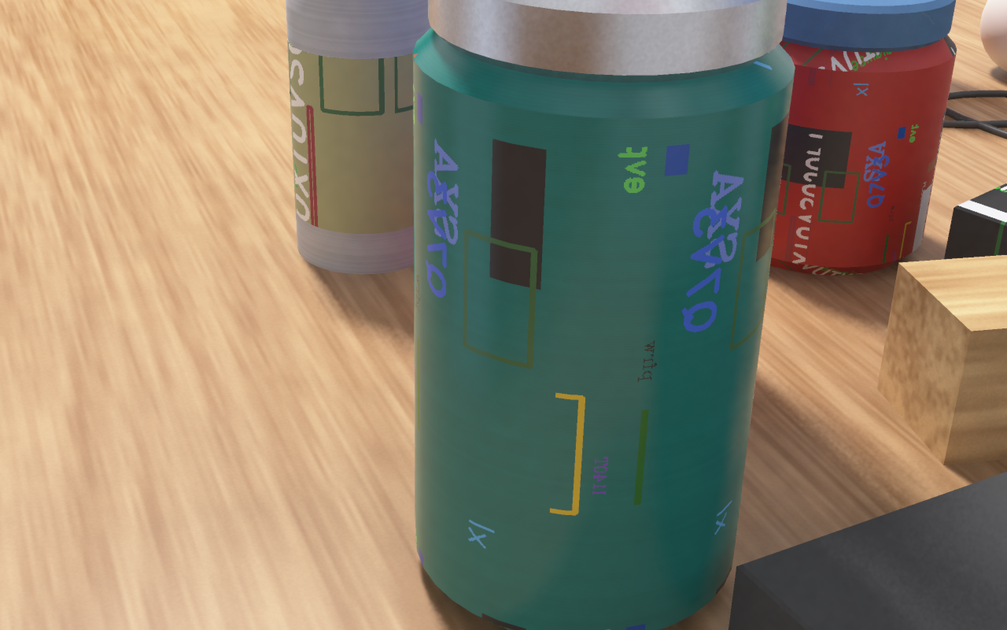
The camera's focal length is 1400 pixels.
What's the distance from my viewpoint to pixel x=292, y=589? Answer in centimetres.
32.6 cm

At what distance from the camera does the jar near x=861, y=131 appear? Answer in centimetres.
45.2 cm

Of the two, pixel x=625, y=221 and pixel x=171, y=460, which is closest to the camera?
pixel x=625, y=221

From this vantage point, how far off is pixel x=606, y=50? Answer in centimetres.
24.6 cm

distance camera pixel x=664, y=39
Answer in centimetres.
24.6 cm

